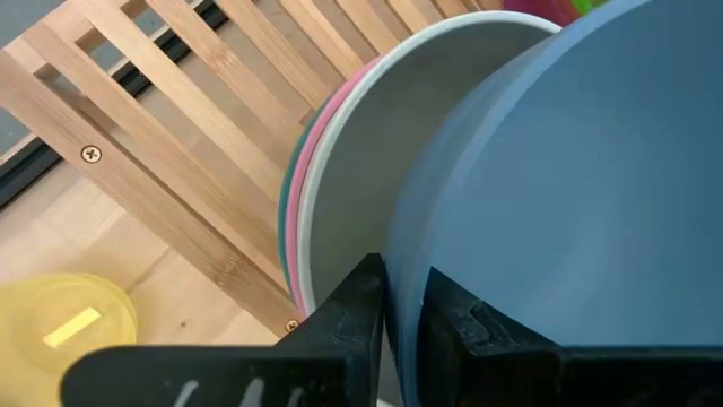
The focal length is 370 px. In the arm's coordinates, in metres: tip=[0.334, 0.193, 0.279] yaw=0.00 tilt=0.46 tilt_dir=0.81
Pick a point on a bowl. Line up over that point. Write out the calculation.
Bowl: pixel (542, 204)
Where the gripper would land: (348, 248)
Gap right in the image ≈ 0.063 m
Gap up in the image ≈ 0.020 m
Image right, in the arm's axes = (cos(yaw), sin(yaw)) = (cos(0.00), sin(0.00)) = (1.000, 0.000)
Image up, in the arm's axes = (-sin(yaw), cos(yaw)) = (0.000, 1.000)
Move = gap right × image right + gap up × image up = 0.063 × (1.000, 0.000) + 0.020 × (0.000, 1.000) = (0.063, 0.020) m
Target = tip + move = (0.334, 0.193) + (0.063, 0.020) = (0.397, 0.213) m
Length of the move = √(0.063² + 0.020²) = 0.066 m
Lined up to begin with (within 0.02 m)? 0.066 ≥ 0.02, so no
